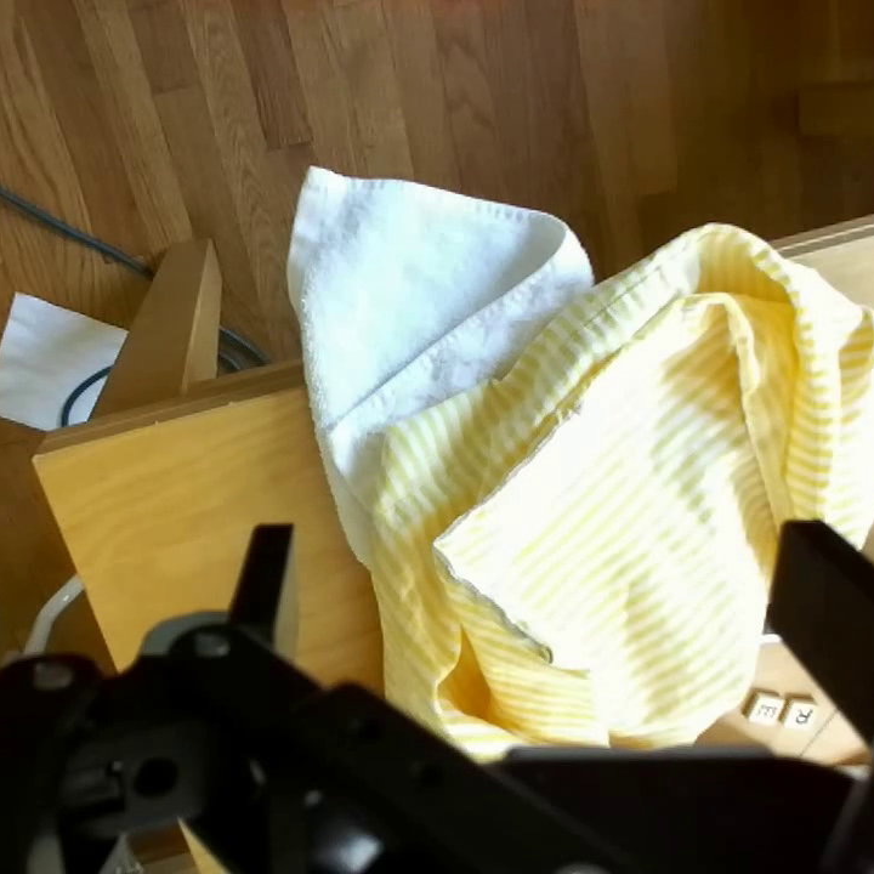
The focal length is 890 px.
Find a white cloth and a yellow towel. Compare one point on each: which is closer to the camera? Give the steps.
White cloth: at (61, 344), depth ≈ 111.3 cm
Yellow towel: at (595, 483), depth ≈ 41.4 cm
Compare the depths: 41.4 < 111.3
Closer to the camera: yellow towel
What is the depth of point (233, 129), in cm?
106.1
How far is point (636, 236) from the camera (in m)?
1.188
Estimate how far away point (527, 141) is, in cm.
112.1
